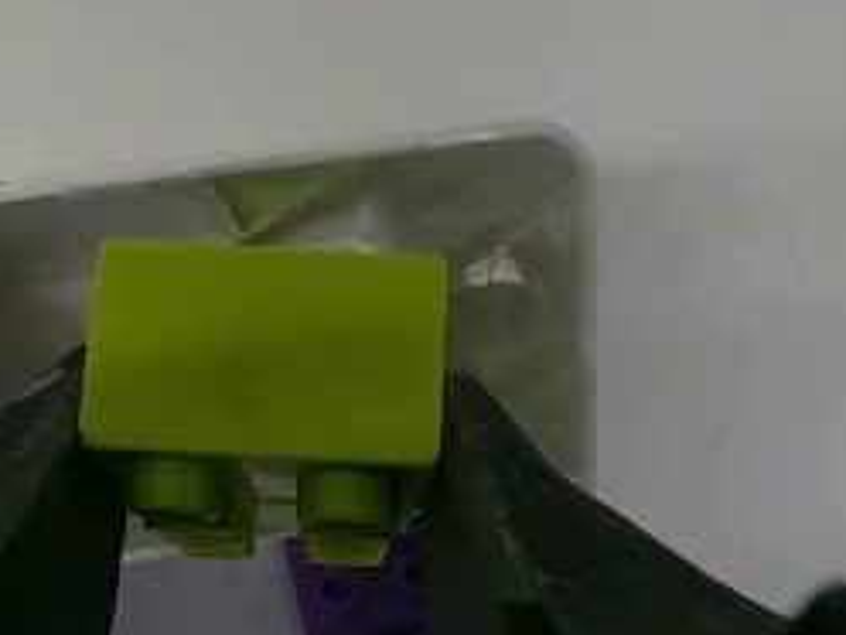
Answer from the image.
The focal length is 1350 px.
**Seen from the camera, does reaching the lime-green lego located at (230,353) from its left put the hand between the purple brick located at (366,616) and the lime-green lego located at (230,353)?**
No.

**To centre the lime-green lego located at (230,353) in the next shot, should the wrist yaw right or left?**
Left.

